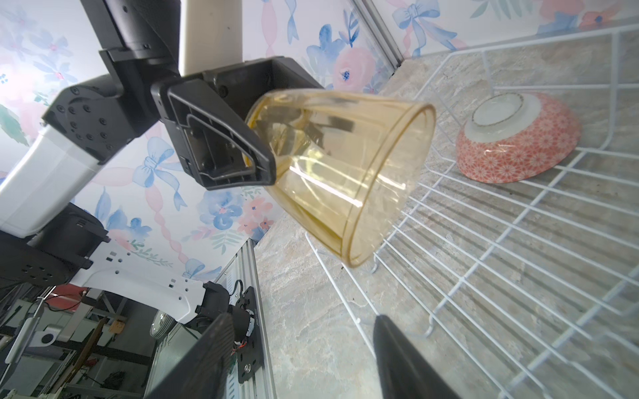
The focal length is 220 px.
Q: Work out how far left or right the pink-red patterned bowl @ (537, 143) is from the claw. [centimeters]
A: Right 25.1 centimeters
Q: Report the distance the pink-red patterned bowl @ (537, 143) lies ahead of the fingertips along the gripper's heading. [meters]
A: 0.170 meters
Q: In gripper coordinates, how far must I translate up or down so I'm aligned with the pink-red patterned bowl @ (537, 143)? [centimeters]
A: Up 3.1 centimeters
